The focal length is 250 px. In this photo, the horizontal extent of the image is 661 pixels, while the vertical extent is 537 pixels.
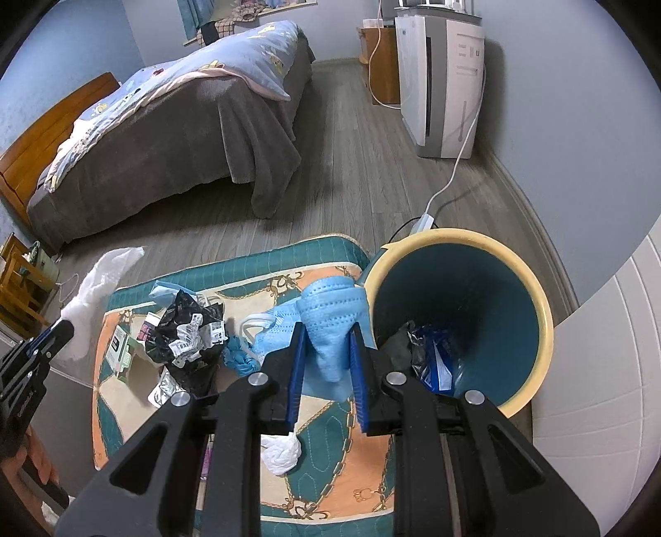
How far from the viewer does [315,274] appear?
35.1cm

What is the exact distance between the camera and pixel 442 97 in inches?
25.85

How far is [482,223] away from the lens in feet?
2.159

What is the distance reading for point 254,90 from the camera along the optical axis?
1.860 ft

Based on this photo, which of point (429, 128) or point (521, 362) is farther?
point (429, 128)

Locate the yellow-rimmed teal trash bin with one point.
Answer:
[532, 297]

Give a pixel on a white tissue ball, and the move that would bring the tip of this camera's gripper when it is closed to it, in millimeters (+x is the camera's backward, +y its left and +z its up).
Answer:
(283, 452), offset (-84, 47, -154)

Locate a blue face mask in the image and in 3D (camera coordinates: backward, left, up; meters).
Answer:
[334,321], at (-0.114, -0.003, -0.023)

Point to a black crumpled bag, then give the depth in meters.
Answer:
(185, 343), 0.263 meters

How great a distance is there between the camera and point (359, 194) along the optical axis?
2.614 ft

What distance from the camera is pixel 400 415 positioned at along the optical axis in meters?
0.064

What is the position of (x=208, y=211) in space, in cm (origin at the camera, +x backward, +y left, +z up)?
(-88.3, 45.8, 22.5)

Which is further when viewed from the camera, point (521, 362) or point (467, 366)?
point (467, 366)

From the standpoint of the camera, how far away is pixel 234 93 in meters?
0.519

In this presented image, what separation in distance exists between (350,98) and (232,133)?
1.160m

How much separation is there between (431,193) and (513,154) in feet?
1.115

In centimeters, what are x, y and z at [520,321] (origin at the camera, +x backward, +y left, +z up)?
(-28.2, -27.7, -7.4)

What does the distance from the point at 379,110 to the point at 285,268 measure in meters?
1.267

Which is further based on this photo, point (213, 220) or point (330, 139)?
point (330, 139)

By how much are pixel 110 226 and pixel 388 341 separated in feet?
4.401

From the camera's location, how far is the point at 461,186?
76.1 centimetres
